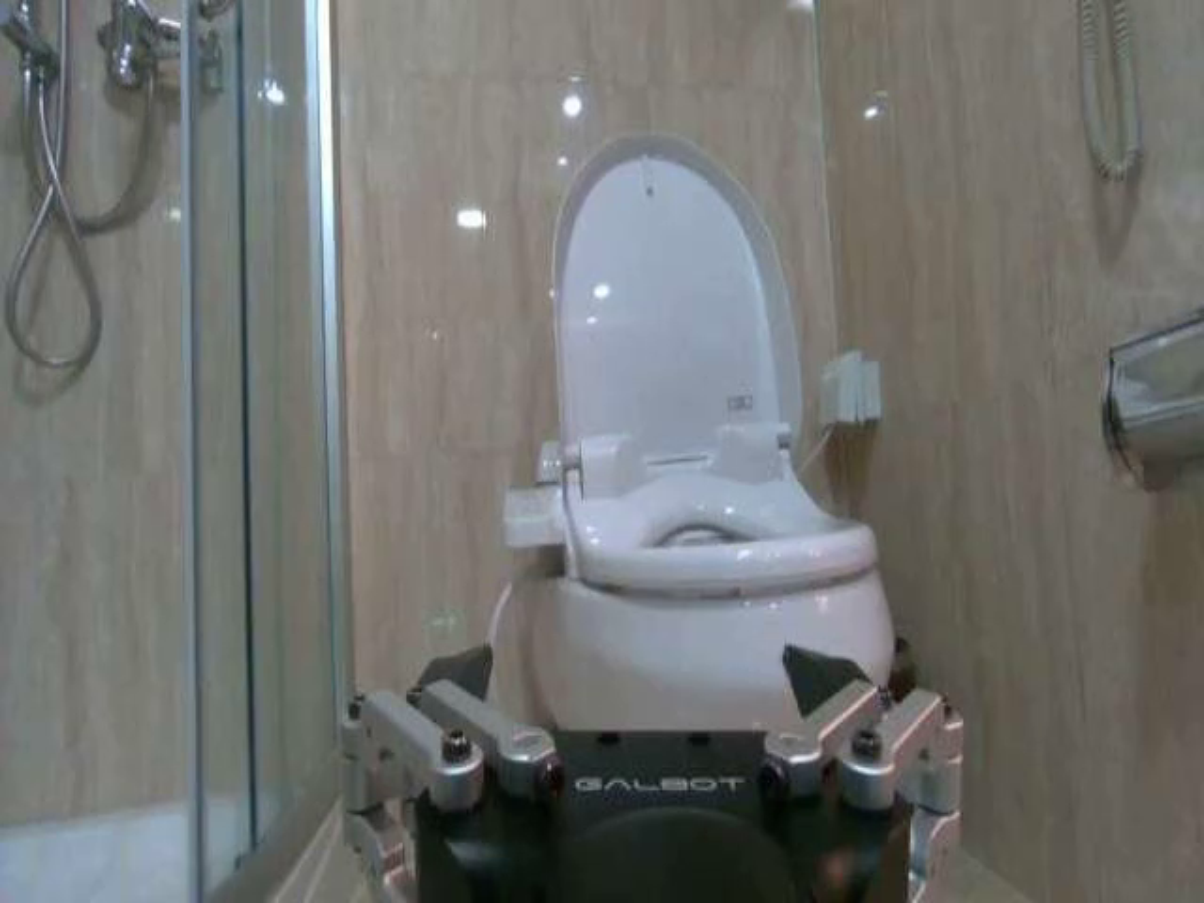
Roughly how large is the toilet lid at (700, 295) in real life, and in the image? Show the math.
Real span ~ 39.0 cm
Endpoints: (555, 302), (787, 292)
Span in the image = sqrt((787 - 555)**2 + (302 - 292)**2) = 232 px
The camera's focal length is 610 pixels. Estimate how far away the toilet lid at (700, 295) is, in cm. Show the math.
Distance from the camera = focal length * real span / span in the image = 610 * 39.0 / 232 = 102.5 cm
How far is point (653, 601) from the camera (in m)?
0.645
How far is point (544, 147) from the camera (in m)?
1.295
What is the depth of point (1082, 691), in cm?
81.9
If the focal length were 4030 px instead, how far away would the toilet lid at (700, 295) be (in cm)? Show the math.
Distance from the camera = focal length * real span / span in the image = 4030 * 39.0 / 232 = 677.5 cm
